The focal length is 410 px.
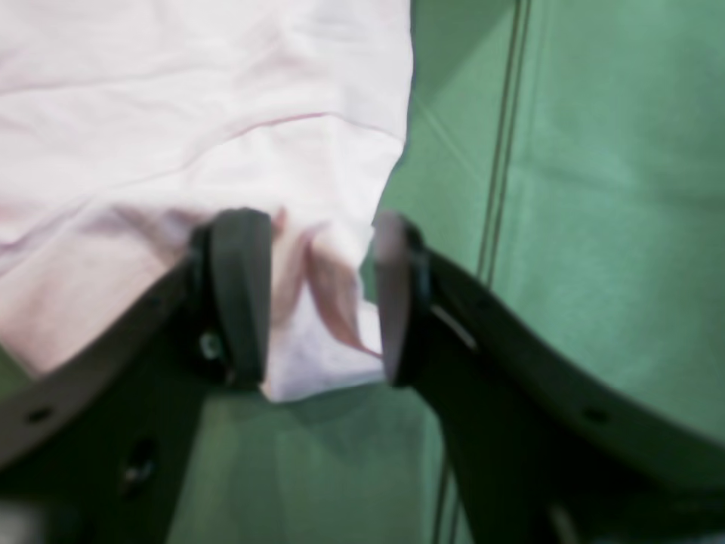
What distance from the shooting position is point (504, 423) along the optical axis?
0.069 meters

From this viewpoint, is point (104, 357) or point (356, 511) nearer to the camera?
point (104, 357)

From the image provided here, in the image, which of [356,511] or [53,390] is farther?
[356,511]

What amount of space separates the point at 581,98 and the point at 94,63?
0.280 meters

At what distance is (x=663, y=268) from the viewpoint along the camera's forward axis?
0.233m

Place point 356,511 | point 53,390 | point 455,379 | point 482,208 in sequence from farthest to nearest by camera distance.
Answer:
point 482,208 > point 356,511 > point 455,379 > point 53,390

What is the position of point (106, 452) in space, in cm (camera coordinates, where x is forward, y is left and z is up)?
(5.9, 3.9, -2.7)

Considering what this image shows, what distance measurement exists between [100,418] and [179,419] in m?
0.026

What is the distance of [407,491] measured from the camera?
19.7cm

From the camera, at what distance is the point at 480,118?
0.794ft

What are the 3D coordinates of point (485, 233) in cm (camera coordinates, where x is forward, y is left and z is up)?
(22.8, -6.5, 2.0)

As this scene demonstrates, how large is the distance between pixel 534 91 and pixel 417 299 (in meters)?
0.213

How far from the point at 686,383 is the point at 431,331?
0.658 ft

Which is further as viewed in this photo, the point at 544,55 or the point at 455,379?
the point at 544,55

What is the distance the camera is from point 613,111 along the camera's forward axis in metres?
0.250

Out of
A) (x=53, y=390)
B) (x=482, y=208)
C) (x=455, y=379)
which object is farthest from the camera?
(x=482, y=208)

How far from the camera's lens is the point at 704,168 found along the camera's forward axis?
0.811 feet

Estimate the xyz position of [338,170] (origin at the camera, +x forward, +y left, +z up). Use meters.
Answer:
(0.213, 0.013, 0.052)

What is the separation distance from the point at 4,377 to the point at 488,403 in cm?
22.9

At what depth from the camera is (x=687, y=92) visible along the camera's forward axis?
0.257 m

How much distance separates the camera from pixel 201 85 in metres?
0.226

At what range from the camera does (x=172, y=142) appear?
0.711ft

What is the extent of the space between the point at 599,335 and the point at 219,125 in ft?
0.746
